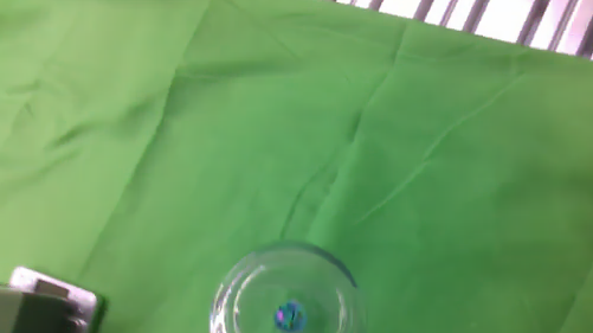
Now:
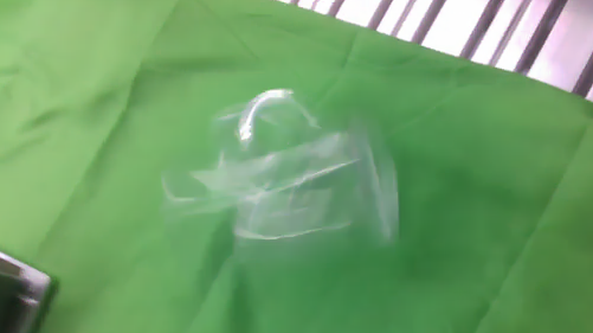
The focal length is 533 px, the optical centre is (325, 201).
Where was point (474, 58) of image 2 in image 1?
[532, 44]
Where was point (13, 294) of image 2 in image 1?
[63, 316]
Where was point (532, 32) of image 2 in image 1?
[591, 15]
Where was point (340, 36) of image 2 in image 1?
[387, 30]
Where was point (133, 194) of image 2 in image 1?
[178, 206]
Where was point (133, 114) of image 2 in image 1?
[170, 123]
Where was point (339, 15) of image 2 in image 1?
[382, 9]
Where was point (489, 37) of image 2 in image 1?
[545, 22]
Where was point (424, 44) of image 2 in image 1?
[477, 33]
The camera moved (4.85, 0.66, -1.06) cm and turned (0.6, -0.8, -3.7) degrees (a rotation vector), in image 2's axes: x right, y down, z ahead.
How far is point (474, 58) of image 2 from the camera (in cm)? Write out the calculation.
Same point in image 1: (532, 44)
Lens distortion: small
Without the rotation = (532, 44) rotated by (-0.6, 0.8, 3.7) degrees = (550, 63)
Parallax in x = 550 - 474 = 76 px
Pixels from centre = 550 - 325 = 225 px
Depth = (focal length * move right - pixels from centre * move ahead) / parallax = (533 * 4.85 - 225 * (-1.06)) / 76 = (2585.05 - (-238.5)) / 76 = 2823.55 / 76 = 37.2 cm
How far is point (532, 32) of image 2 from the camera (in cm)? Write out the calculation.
Same point in image 1: (591, 15)
Lens distortion: small
Without the rotation = (591, 15) rotated by (-0.6, 0.8, 3.7) degrees = (611, 38)
Parallax in x = 611 - 532 = 79 px
Pixels from centre = 611 - 325 = 286 px
Depth = (focal length * move right - pixels from centre * move ahead) / parallax = (533 * 4.85 - 286 * (-1.06)) / 79 = (2585.05 - (-303.16)) / 79 = 2888.21 / 79 = 36.6 cm
